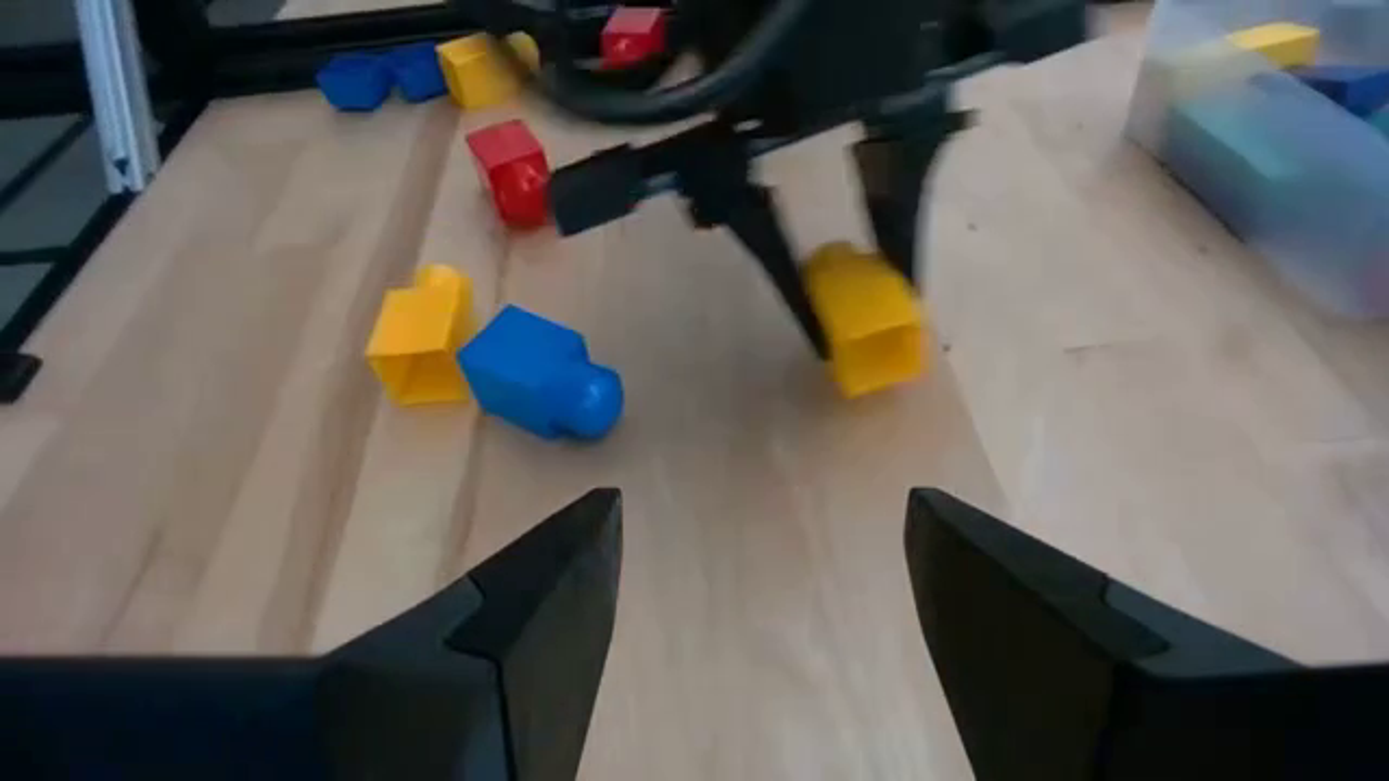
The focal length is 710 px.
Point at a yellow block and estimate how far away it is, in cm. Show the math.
Position in the image: (860, 291)
Edge pixels: (848, 244), (889, 384)
Size in pixels = √((889 - 848)² + (384 - 244)²) = 146 px
Physical size ≈ 5.5 cm
Distance from the camera = focal length · physical size / size in pixels = 710 · 5.5 / 146 = 26.7 cm
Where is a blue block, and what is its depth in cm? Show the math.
Position in the image: (537, 380)
Edge pixels: (467, 343), (620, 412)
Size in pixels = √((620 - 467)² + (412 - 343)²) = 168 px
Physical size ≈ 6.3 cm
Distance from the camera = focal length · physical size / size in pixels = 710 · 6.3 / 168 = 26.6 cm
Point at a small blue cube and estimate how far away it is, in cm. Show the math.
Position in the image: (413, 61)
Edge pixels: (408, 46), (424, 100)
Size in pixels = √((424 - 408)² + (100 - 46)²) = 56 px
Physical size ≈ 3.6 cm
Distance from the camera = focal length · physical size / size in pixels = 710 · 3.6 / 56 = 45.6 cm
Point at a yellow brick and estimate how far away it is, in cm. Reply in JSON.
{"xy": [480, 77], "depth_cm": 43.9}
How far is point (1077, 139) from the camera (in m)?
0.381
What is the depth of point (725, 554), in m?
0.237
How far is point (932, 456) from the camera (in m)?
0.256
